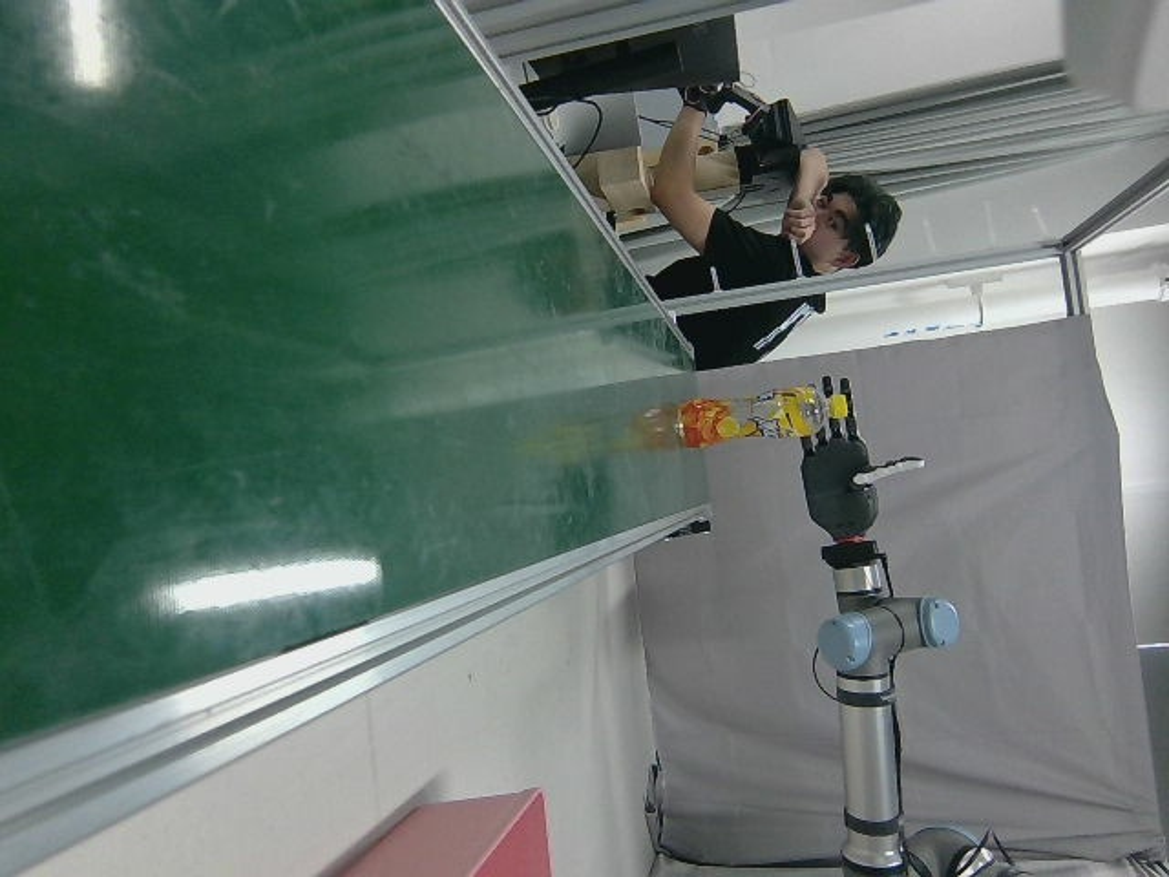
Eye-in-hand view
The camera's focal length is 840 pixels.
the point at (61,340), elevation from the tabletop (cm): 0.0
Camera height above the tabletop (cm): 11.5
